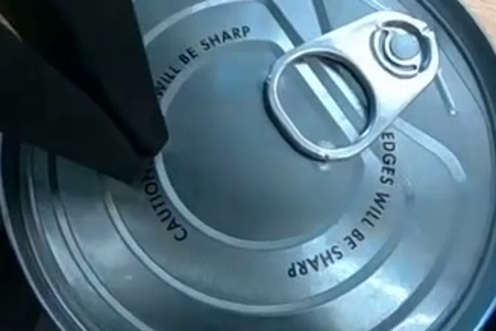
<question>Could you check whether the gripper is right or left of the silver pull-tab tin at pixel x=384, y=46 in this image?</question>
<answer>Left.</answer>
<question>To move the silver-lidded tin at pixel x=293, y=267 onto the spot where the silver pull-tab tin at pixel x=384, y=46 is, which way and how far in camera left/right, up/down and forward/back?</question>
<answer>Right: 0.6 in; up: 1.4 in; forward: 0.3 in.</answer>
